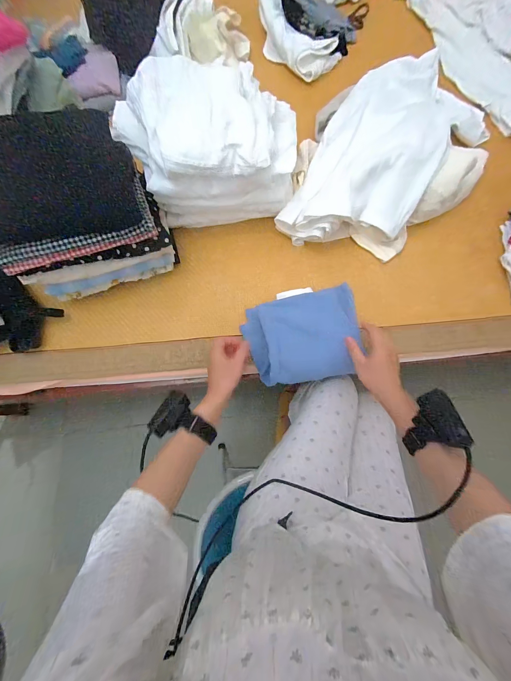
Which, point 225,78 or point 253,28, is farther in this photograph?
point 253,28

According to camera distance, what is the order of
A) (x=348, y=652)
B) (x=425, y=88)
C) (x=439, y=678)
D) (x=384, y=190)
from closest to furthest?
1. (x=439, y=678)
2. (x=348, y=652)
3. (x=384, y=190)
4. (x=425, y=88)

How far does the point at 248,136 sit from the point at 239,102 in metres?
0.059

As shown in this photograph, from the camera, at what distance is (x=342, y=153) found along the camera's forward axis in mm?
584

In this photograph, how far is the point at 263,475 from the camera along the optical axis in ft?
1.615

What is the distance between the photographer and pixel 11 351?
23.83 inches

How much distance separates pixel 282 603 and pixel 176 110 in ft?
2.071

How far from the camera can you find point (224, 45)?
0.697 m

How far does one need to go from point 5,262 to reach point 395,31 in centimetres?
113.7

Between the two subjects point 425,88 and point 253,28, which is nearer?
point 425,88

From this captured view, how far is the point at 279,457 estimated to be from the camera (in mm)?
489

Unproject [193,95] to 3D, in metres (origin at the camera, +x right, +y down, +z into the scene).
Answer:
(-0.099, -0.394, 0.442)

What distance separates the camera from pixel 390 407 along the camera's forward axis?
0.409 meters

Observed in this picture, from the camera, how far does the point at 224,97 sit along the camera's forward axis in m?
0.448

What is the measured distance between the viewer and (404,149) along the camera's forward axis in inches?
21.62

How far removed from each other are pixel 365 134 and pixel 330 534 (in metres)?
0.758

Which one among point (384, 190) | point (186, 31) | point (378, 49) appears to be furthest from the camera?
point (378, 49)

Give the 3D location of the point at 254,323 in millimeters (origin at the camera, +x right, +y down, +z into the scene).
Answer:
(-1, -34, 552)

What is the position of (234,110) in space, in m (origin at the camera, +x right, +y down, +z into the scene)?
(-0.034, -0.375, 0.450)

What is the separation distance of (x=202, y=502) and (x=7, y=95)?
0.841 m

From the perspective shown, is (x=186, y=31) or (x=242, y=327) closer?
(x=242, y=327)

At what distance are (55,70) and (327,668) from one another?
0.980 m

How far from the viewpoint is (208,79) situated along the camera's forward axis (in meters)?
0.448
